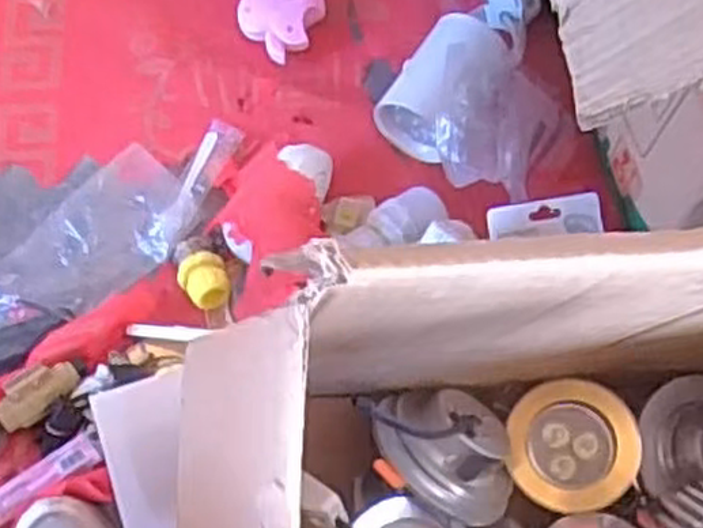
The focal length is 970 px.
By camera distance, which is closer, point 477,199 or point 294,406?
point 294,406

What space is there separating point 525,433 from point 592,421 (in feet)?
0.140

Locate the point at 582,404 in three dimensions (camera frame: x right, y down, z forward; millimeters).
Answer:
(147, 89, 621)

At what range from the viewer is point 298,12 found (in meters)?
0.853

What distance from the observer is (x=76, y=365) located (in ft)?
2.408

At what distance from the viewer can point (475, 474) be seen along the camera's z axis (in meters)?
0.576

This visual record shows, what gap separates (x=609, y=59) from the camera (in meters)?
0.560

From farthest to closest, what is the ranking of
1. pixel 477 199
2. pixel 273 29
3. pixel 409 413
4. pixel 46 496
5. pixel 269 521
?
pixel 273 29 → pixel 477 199 → pixel 46 496 → pixel 409 413 → pixel 269 521

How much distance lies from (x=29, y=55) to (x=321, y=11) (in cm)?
26.4

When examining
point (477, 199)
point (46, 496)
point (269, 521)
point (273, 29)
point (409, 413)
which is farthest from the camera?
point (273, 29)

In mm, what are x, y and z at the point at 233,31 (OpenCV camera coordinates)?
(-106, -208, 873)

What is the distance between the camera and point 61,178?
32.12 inches

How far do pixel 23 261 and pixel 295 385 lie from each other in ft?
1.727

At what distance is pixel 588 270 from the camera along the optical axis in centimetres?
36.3

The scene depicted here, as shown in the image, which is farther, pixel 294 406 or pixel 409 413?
pixel 409 413

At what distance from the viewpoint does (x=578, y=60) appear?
1.899ft

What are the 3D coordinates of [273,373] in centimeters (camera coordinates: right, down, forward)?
(-2.6, 3.7, 32.5)

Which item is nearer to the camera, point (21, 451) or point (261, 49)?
point (21, 451)

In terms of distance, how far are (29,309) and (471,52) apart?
0.408m

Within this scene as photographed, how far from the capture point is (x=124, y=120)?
0.839 metres

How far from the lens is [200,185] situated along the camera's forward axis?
802mm

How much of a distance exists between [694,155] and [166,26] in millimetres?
468

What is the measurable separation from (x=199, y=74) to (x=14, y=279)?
9.51 inches
